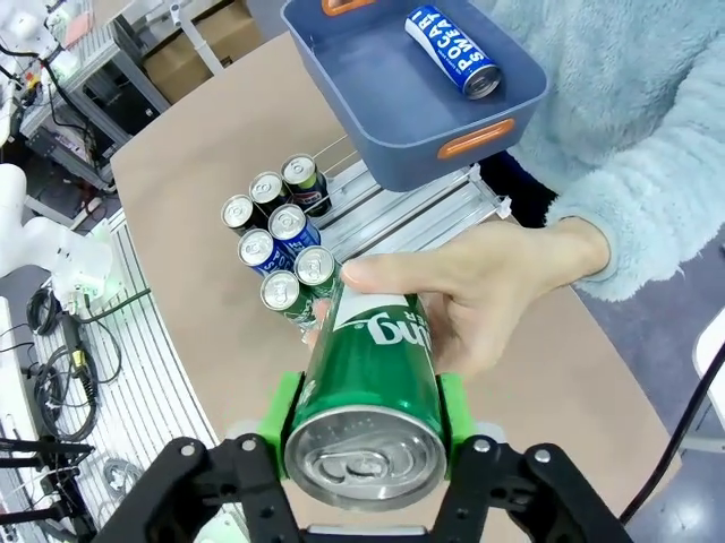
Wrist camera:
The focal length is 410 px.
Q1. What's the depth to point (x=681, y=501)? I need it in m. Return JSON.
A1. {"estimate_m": 1.085}

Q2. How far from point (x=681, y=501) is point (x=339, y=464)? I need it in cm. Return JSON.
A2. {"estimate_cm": 181.5}

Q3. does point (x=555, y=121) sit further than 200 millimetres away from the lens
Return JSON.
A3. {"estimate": true}

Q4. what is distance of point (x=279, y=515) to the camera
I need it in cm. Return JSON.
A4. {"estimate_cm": 8.2}

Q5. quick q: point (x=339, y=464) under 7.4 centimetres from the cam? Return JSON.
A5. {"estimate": false}

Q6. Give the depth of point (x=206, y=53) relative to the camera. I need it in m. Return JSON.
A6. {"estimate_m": 1.596}

